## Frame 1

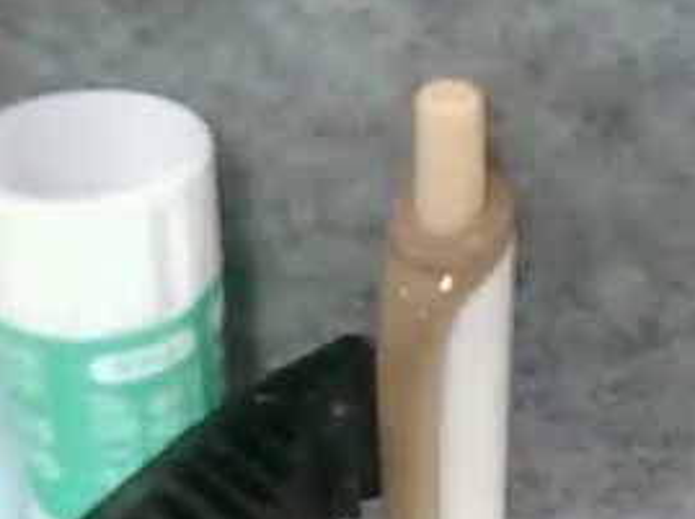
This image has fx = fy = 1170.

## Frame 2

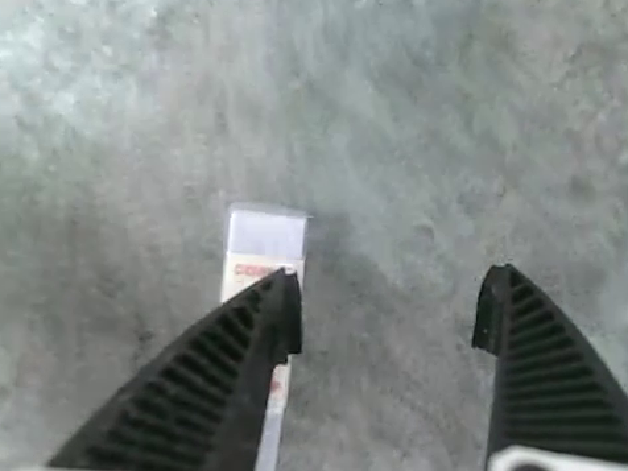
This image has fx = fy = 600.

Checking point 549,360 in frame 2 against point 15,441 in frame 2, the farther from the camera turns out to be point 15,441 in frame 2.
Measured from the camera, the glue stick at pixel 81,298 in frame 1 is 9.4 cm away.
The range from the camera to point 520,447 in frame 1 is 11.5 cm.
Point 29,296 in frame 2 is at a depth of 13.8 cm.
